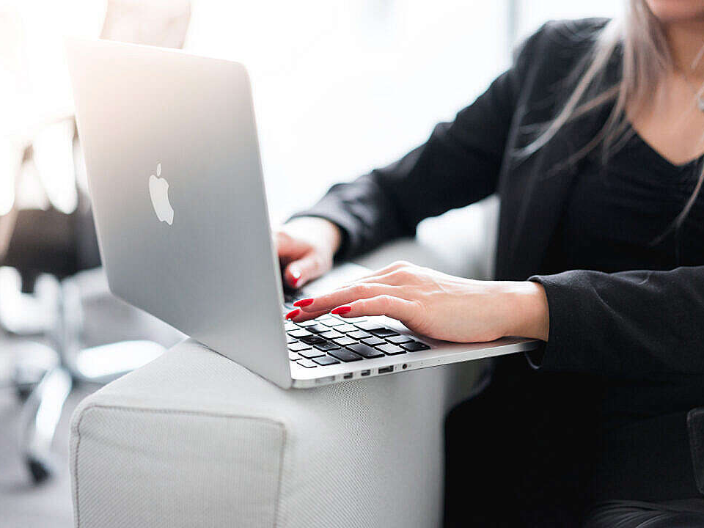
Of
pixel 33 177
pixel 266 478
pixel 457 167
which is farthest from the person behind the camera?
pixel 33 177

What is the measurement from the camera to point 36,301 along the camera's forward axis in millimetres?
2377

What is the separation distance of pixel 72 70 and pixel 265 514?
1.63 feet

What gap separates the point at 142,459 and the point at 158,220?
0.23 m

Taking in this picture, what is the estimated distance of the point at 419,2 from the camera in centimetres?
211

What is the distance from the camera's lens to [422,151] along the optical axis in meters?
1.18

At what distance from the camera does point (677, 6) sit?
94cm

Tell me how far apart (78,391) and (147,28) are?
3.34 feet

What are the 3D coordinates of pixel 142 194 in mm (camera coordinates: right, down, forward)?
(-204, -67, 728)

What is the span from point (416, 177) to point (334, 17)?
105 centimetres

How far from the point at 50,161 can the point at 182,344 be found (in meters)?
1.13

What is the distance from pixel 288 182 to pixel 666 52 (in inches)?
51.0

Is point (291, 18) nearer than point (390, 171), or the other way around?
point (390, 171)

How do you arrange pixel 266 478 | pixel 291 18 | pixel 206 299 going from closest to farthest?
pixel 266 478 < pixel 206 299 < pixel 291 18

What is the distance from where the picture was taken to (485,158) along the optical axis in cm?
120

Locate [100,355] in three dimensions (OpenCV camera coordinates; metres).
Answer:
(-0.69, 0.25, 2.07)

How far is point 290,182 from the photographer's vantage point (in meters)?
2.18

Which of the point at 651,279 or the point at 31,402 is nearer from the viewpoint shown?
the point at 651,279

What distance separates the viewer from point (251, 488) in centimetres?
56

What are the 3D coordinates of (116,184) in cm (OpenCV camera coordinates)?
(-24, -8, 78)

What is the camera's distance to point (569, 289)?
0.74 m

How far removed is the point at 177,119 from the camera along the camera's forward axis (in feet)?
1.97
